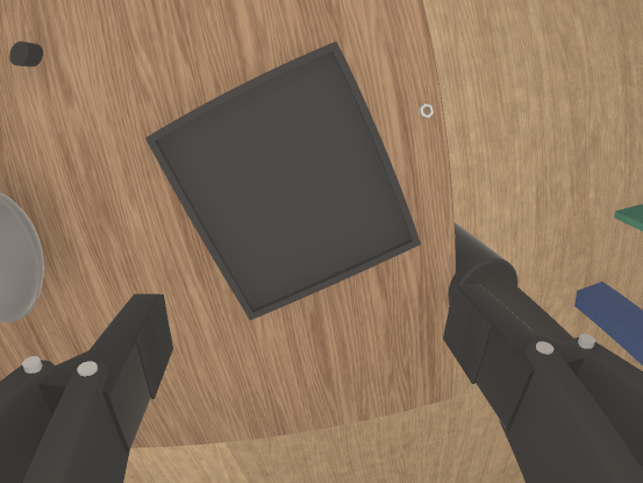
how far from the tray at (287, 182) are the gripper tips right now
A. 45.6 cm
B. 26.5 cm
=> B.
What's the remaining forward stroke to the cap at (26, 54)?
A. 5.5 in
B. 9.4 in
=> B.
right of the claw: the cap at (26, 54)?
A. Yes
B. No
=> B.
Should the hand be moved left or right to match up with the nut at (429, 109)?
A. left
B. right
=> B.
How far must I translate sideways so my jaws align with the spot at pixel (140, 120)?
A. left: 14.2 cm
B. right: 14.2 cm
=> A.
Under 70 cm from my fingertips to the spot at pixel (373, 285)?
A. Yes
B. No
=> A.
